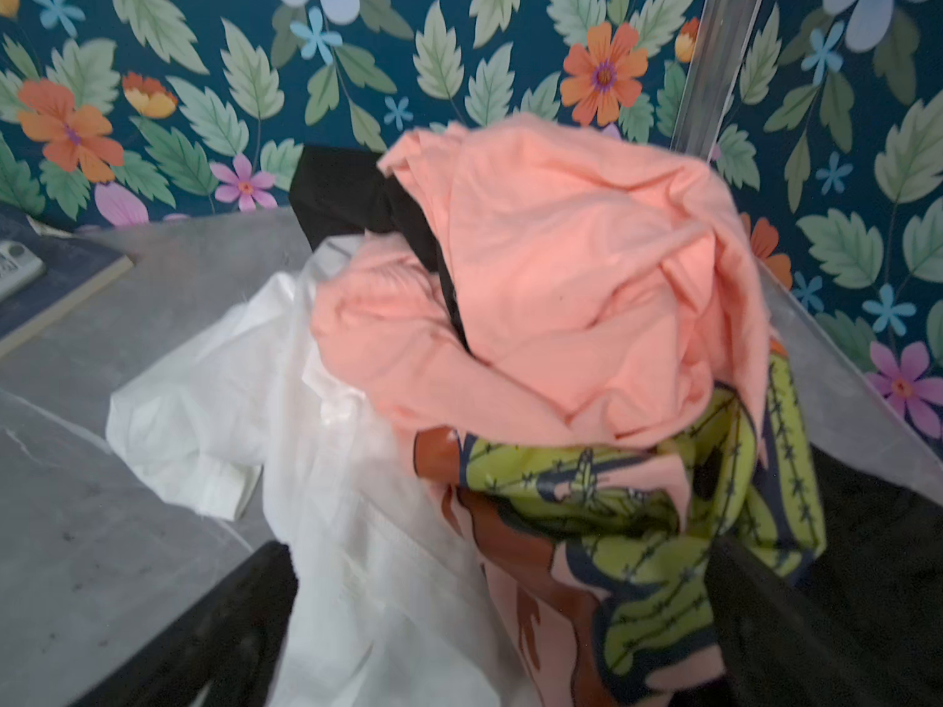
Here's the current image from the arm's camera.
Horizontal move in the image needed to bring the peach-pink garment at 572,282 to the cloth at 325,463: left.
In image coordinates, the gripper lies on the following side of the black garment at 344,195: right.
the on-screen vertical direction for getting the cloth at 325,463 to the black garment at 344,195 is up
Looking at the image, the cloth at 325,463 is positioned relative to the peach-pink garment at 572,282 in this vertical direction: down.
